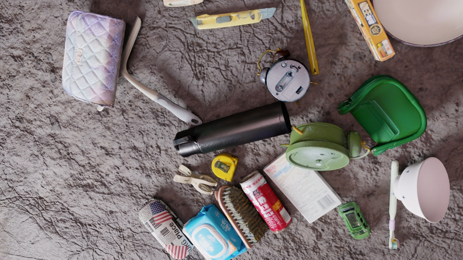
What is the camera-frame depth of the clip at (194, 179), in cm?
76.3
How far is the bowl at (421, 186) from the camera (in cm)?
62.5
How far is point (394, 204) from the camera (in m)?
0.66
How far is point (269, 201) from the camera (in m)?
0.70
